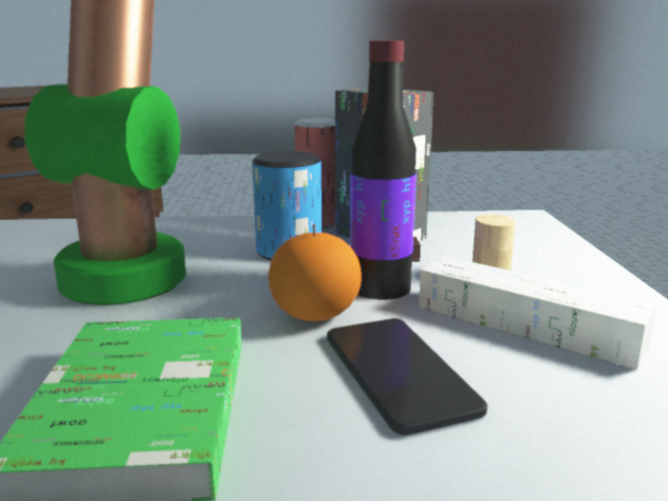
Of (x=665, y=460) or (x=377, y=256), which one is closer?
(x=665, y=460)

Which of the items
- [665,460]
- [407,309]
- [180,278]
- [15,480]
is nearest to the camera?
[15,480]

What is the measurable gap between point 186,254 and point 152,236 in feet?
0.324

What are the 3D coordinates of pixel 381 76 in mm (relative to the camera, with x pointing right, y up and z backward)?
(40, 149, -527)

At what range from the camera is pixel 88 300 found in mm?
567

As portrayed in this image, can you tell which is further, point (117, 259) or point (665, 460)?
point (117, 259)

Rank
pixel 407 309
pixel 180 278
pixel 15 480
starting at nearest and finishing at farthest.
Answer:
pixel 15 480 → pixel 407 309 → pixel 180 278

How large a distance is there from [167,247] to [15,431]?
11.14 inches

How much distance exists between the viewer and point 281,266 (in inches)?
20.04

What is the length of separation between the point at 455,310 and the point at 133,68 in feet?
1.167

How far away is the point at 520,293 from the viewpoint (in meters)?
0.500

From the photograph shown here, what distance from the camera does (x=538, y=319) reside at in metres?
0.495

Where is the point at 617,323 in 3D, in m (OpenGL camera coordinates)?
(0.211, -0.055, -0.458)

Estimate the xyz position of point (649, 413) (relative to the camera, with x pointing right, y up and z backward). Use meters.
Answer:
(0.209, -0.108, -0.407)

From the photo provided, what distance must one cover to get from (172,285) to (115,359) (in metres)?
0.177

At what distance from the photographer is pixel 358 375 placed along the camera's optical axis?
0.440m

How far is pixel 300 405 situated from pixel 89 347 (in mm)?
158

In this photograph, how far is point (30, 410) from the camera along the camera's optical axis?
37.1 cm

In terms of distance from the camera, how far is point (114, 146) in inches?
20.60

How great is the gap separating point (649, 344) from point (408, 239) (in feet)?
0.710

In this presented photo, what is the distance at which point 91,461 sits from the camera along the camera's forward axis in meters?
0.328

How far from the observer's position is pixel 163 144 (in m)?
0.577

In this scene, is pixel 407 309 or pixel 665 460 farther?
pixel 407 309
